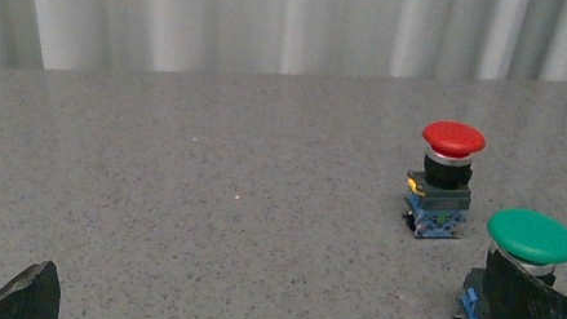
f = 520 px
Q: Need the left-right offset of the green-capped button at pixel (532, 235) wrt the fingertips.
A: About 14.2cm to the right, I think.
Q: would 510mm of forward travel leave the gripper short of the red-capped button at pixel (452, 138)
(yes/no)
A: no
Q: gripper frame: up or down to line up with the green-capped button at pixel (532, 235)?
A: Go down.
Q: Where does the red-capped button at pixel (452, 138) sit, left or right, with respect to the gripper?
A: My answer: right.
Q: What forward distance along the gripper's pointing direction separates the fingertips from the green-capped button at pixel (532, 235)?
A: Looks like 11.6cm.
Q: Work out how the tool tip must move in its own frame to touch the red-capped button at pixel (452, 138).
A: It's 14.3cm to the right, 8.3cm down and 21.5cm forward in the gripper's frame.
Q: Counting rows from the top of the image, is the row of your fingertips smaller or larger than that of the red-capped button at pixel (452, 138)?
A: The row number is larger for the fingertips.
